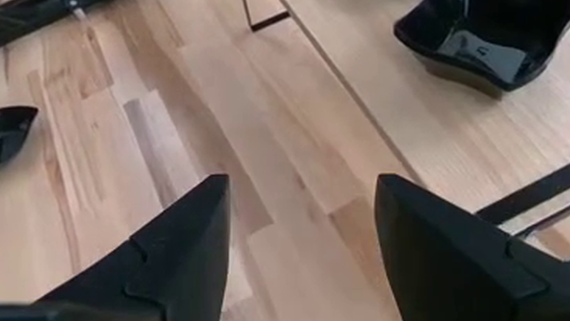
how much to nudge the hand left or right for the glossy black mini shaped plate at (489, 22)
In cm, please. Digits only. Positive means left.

-14.4

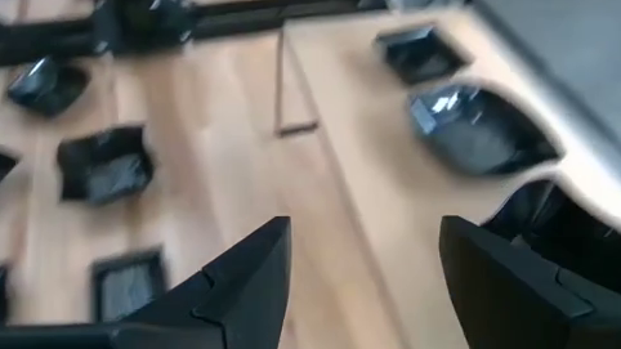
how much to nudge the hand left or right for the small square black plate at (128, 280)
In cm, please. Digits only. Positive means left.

+19.2

